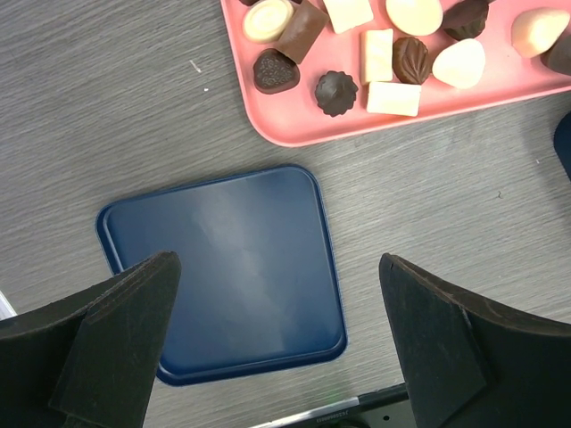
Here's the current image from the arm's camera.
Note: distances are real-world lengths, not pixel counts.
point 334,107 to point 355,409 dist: 29cm
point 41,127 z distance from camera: 27cm
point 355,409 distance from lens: 35cm
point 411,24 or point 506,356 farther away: Point 411,24
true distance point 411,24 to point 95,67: 23cm
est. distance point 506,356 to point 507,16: 27cm
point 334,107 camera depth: 24cm
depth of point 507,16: 24cm
